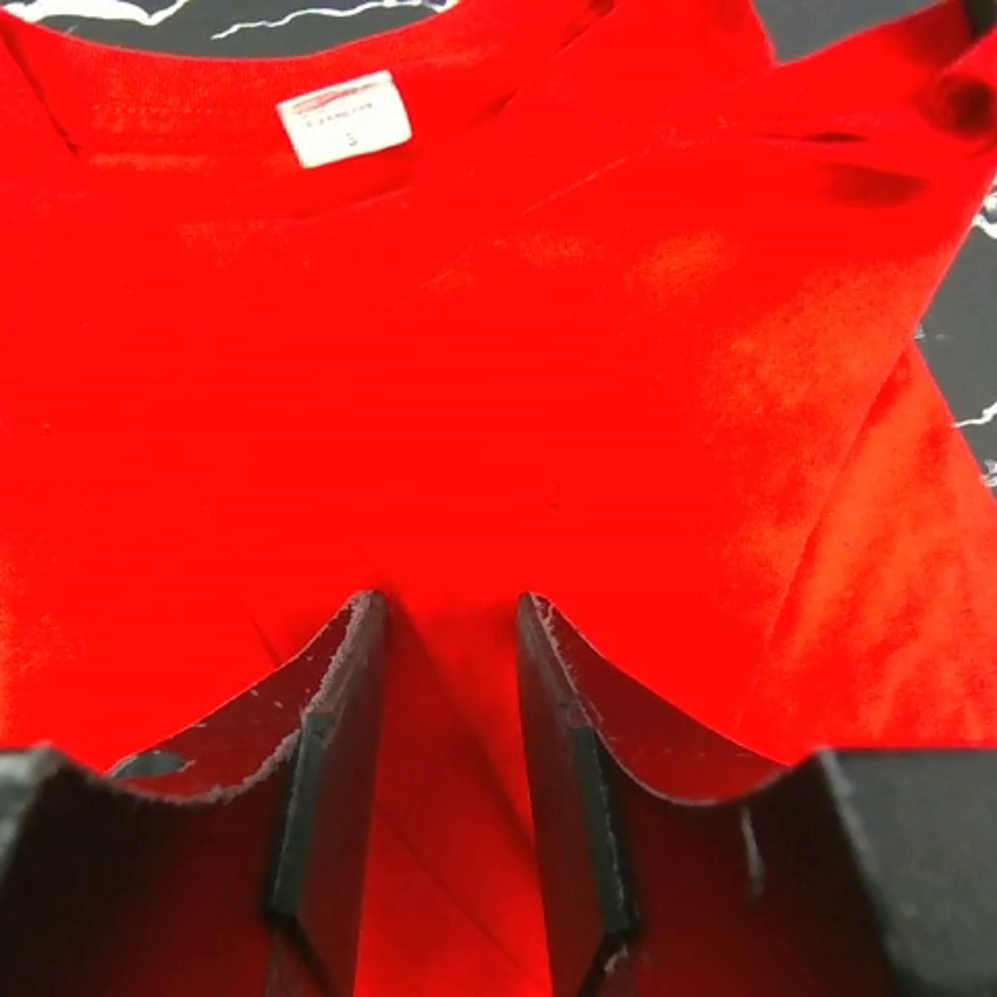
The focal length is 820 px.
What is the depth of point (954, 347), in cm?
23.4
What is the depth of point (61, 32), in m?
0.174
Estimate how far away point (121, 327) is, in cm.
16.0
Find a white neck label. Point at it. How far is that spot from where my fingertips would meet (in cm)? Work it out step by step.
Where the fingertips would meet: at (447, 613), depth ≈ 14.9 cm
White neck label: at (345, 119), depth ≈ 18.6 cm
Forward = object depth - fingertip depth = 18.6 - 14.9 = 3.7 cm
Right of the fingertips ≈ -2.4 cm
Down from the fingertips ≈ -10.9 cm
Straight-line distance = √(forward² + right² + down²) = √(3.7² + (-2.4)² + (-10.9)²) = 11.8 cm
